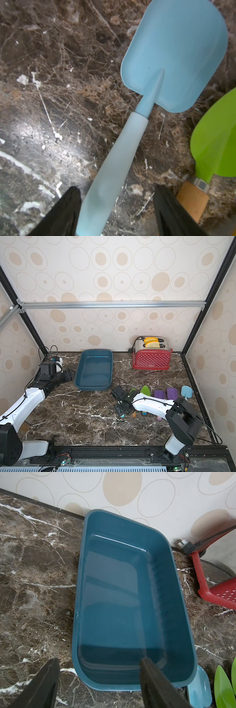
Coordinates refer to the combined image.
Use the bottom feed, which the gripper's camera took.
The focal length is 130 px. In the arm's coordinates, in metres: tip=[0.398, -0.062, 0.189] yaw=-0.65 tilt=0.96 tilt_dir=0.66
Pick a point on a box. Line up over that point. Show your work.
Box: pixel (116, 605)
Spot straight below the gripper: (73, 661)
Error right in the picture ≈ 0.106 m
Error up in the picture ≈ 0.112 m
Picture right, in the arm's axes = (cos(yaw), sin(yaw)) = (cos(-0.65), sin(-0.65)) = (0.796, -0.605)
Picture up, in the arm's axes = (-sin(yaw), cos(yaw)) = (0.605, 0.796)
Move = error right * picture right + error up * picture up = 0.106 * (0.796, -0.605) + 0.112 * (0.605, 0.796) = (0.152, 0.025) m
Goal = tip + move = (0.398, -0.062) + (0.152, 0.025) = (0.550, -0.037) m
Distance to move = sqrt(0.152^2 + 0.025^2) = 0.154 m
Lined up already (within 0.02 m)? 0.154 >= 0.02, so no
